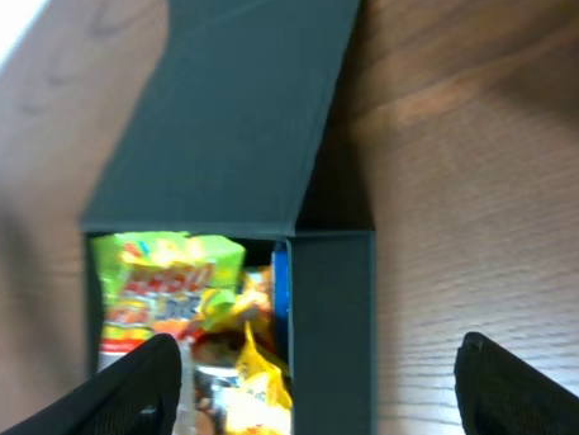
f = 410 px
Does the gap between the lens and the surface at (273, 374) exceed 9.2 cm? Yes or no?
Yes.
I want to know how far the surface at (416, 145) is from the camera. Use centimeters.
Depth: 22.8 cm.
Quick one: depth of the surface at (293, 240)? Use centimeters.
The camera is 19.2 cm from the surface at (293, 240).
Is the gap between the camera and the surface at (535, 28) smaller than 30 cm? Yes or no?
Yes.
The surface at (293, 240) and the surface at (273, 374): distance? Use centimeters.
Around 7.5 cm, point to point.
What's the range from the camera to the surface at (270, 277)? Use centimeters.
Looks like 25.1 cm.
